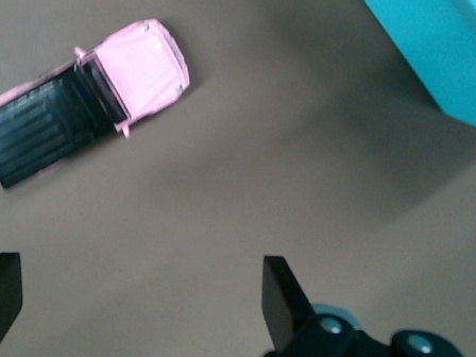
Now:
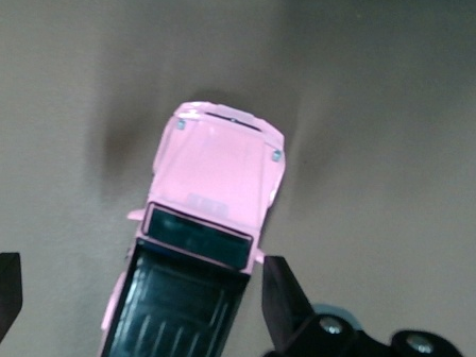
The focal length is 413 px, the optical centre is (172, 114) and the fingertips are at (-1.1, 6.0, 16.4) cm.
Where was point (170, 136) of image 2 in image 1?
[133, 29]
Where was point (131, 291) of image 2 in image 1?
[46, 85]
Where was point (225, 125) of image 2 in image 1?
[167, 50]
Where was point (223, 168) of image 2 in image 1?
[148, 70]
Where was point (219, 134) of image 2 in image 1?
[159, 51]
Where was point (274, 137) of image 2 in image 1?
[185, 79]
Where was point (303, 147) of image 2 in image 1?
[192, 102]
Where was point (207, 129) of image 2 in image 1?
[155, 43]
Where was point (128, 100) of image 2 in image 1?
out of view
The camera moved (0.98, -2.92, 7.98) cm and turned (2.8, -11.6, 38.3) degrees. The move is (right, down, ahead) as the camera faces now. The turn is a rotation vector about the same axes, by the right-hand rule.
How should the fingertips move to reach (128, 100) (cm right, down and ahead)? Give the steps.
Match in image 1: out of view, so can't triangulate
Estimated depth ≈ 17.5 cm
Right of the camera = (x - centre x) · depth / focal length = (128 - 172) · 17.5 / 413 = -1.9 cm
Down from the camera = (y - centre y) · depth / focal length = (100 - 114) · 17.5 / 413 = -0.6 cm
Offset = (right, down, depth) - fingertips = (-1.9, -0.6, 17.5) - (-1.1, 6.0, 16.4) = (-0.8, -6.6, 1.1) cm
Would closing now pinch that exact spot? no
